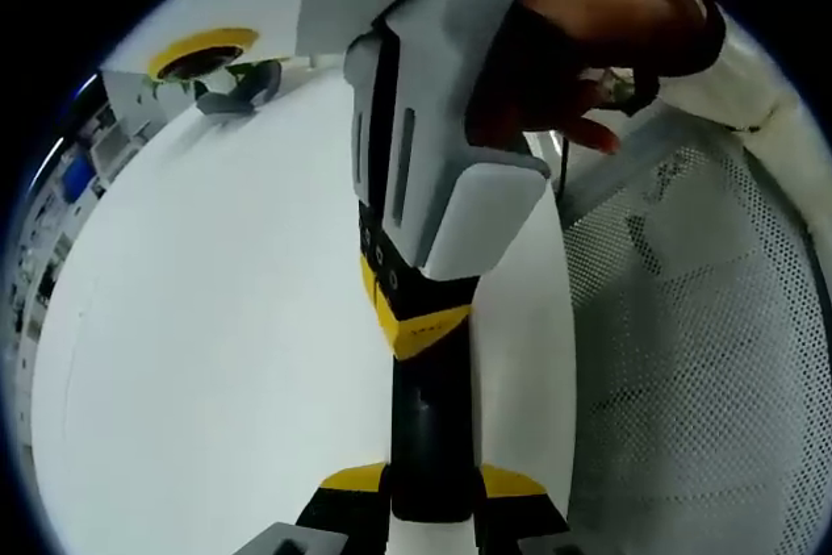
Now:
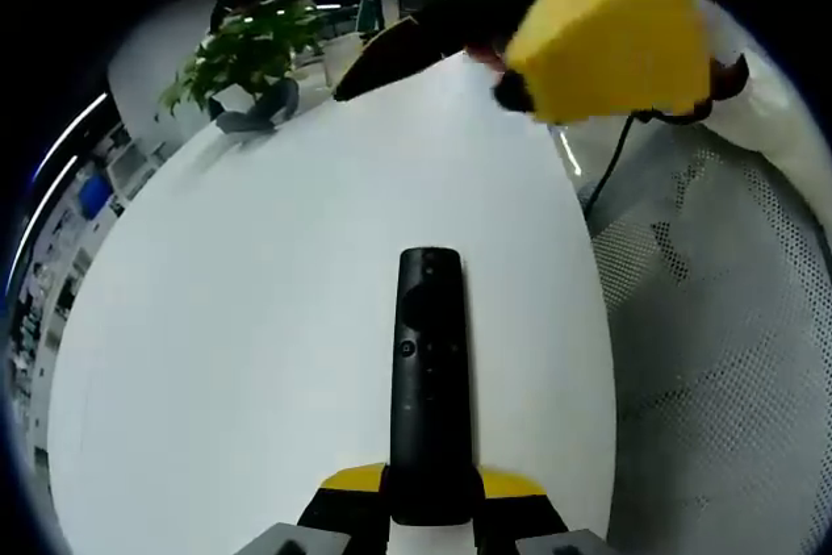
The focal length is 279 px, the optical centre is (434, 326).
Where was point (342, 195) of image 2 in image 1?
[313, 179]
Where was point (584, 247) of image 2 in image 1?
[557, 240]
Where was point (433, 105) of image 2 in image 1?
hidden
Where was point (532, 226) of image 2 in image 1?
hidden
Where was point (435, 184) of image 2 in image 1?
hidden
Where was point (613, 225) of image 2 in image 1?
[590, 219]
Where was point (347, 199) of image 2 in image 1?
[317, 183]
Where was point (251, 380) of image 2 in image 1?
[216, 368]
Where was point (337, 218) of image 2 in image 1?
[305, 204]
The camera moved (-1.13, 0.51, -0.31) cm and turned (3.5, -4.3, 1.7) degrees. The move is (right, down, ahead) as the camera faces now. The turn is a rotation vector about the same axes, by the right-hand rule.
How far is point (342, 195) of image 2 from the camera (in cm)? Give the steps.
Match in image 1: (313, 179)
Lens distortion: too large to triangulate
Depth by eye ≈ 21.9 cm
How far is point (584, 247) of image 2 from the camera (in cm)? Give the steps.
Match in image 1: (557, 240)
Lens distortion: too large to triangulate
Depth by eye ≈ 18.5 cm
